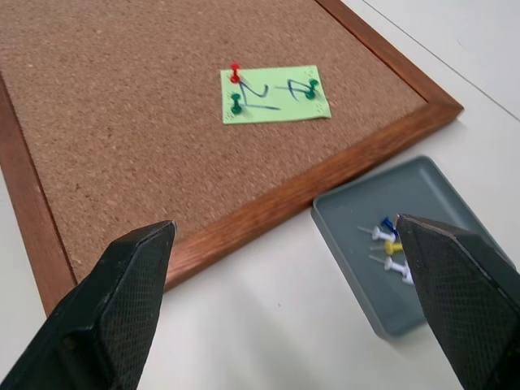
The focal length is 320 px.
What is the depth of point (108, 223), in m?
0.192
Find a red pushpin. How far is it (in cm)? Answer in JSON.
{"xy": [236, 67], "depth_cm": 24.1}
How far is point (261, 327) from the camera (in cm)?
17.8
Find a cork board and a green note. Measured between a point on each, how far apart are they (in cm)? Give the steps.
Cork board: at (112, 81), depth ~ 23.8 cm
Green note: at (275, 93), depth ~ 24.0 cm
Difference across the image ~ 12.2 cm
Depth difference = 24.0 - 23.8 = 0.2 cm
Total distance = sqrt(difference across the image**2 + depth difference**2) = sqrt(12.2**2 + 0.2**2) = 12.2 cm
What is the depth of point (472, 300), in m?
0.067
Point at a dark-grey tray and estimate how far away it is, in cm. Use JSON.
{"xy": [414, 188], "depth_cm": 21.3}
